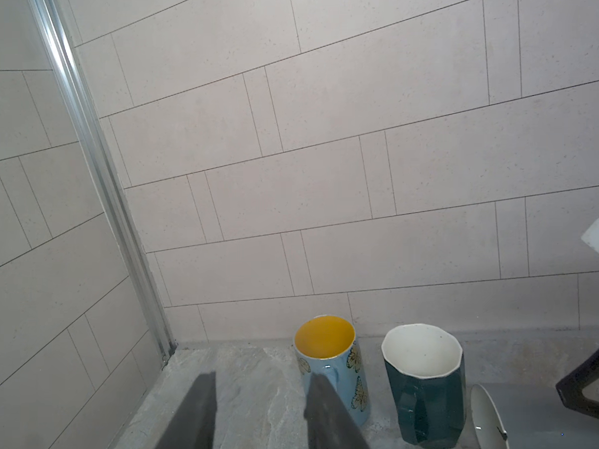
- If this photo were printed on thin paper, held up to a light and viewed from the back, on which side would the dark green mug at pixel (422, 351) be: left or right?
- Left.
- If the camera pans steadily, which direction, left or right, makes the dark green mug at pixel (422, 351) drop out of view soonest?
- Left.
